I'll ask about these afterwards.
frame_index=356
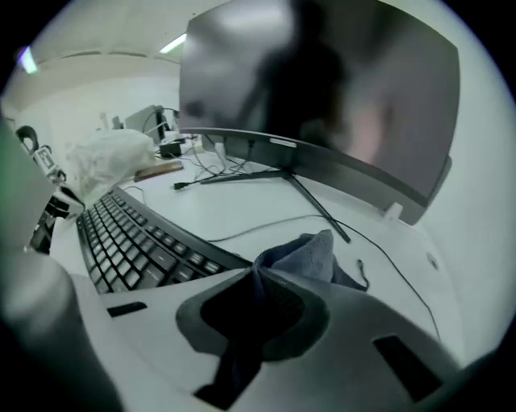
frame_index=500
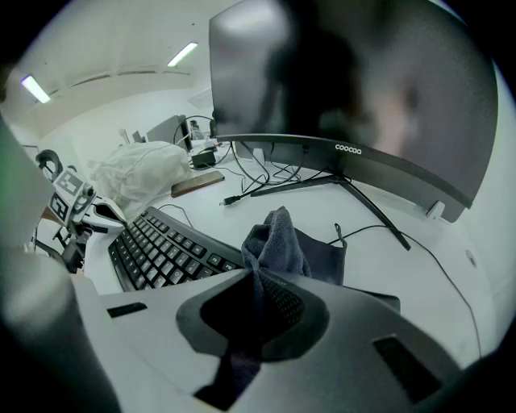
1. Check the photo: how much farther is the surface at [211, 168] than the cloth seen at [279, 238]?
12.2 inches.
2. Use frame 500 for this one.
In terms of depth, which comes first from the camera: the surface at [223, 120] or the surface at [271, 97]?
The surface at [271, 97].
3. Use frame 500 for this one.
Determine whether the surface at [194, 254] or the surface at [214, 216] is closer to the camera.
The surface at [194, 254].
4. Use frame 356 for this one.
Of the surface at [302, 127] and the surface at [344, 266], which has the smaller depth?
The surface at [344, 266].
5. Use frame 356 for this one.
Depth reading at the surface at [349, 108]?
5.0 inches.
